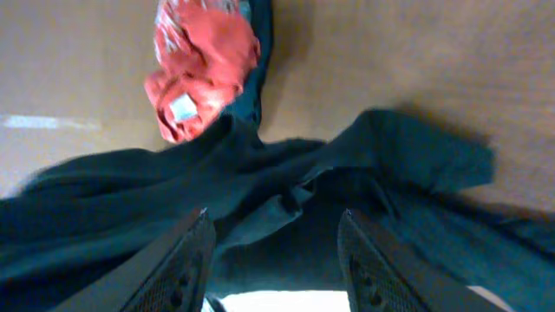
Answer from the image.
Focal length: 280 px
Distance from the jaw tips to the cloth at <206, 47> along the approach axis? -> 13.3 in
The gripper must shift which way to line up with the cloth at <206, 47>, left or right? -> Left
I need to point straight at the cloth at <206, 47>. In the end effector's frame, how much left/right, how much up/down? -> 3.8 in to the left, 1.8 in up
